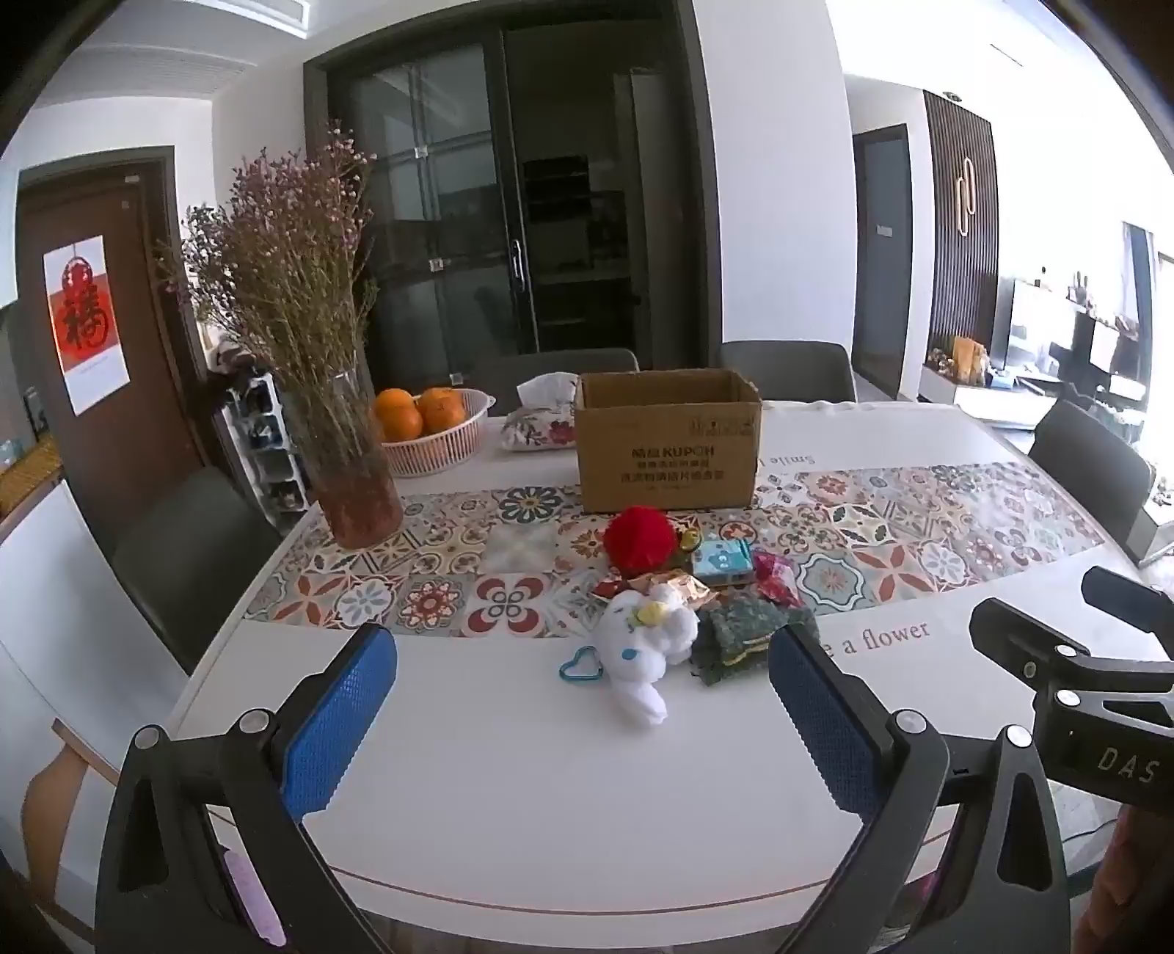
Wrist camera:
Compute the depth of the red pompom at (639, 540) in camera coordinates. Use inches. Roughly 18.1in from the viewpoint.
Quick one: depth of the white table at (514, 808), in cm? Around 29.0cm.
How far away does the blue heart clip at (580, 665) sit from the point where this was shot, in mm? The depth is 409mm.
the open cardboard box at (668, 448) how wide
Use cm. Around 23.1cm, I'd say.
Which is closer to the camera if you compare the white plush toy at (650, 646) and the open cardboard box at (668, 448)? The white plush toy, by the look of it.
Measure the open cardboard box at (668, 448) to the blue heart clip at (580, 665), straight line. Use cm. About 28.2cm.
